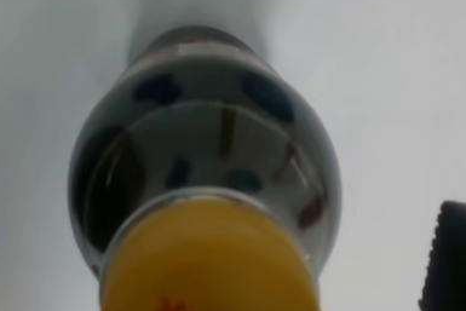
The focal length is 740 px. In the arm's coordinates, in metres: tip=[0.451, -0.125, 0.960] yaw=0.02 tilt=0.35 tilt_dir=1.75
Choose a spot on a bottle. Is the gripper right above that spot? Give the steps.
Bottle: pixel (208, 144)
Spot straight below the gripper: (147, 255)
Gap right in the image ≈ 0.012 m
Gap up in the image ≈ 0.015 m
Image right, in the arm's axes = (cos(yaw), sin(yaw)) = (cos(0.02), sin(0.02)) = (1.000, 0.020)
Image up, in the arm's axes = (-sin(yaw), cos(yaw)) = (-0.020, 1.000)
Move = gap right * image right + gap up * image up = 0.012 * (1.000, 0.020) + 0.015 * (-0.020, 1.000) = (0.012, 0.015) m
New position = tip + move = (0.451, -0.125) + (0.012, 0.015) = (0.463, -0.110) m
Length of the move = sqrt(0.012^2 + 0.015^2) = 0.019 m
Lined up (within 0.02 m)? 0.019 < 0.02, so yes
